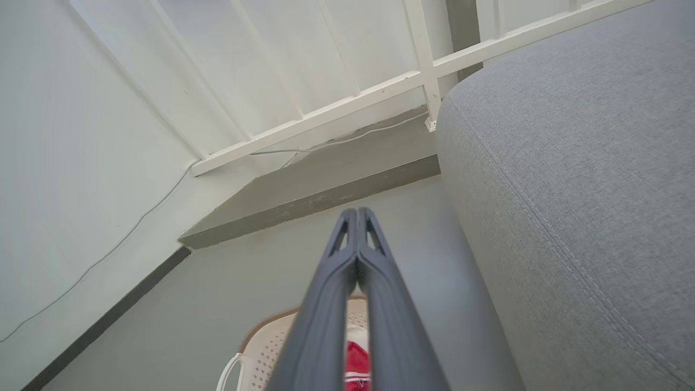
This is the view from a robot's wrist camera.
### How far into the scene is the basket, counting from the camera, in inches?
Its depth is about 18.6 in.

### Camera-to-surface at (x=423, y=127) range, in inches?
I'd say 33.9 in.

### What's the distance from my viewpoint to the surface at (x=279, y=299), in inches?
I'd estimate 26.8 in.

